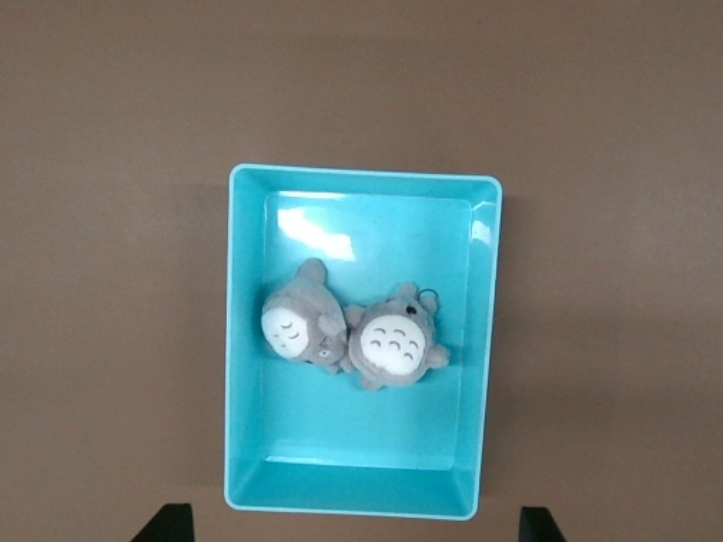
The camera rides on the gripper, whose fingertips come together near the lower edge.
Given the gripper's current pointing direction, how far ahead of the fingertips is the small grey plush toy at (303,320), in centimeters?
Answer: 36.2 centimeters or so.
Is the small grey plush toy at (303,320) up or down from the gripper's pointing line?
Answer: Shift up.
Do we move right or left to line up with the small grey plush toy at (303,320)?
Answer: Going by the photo, left.
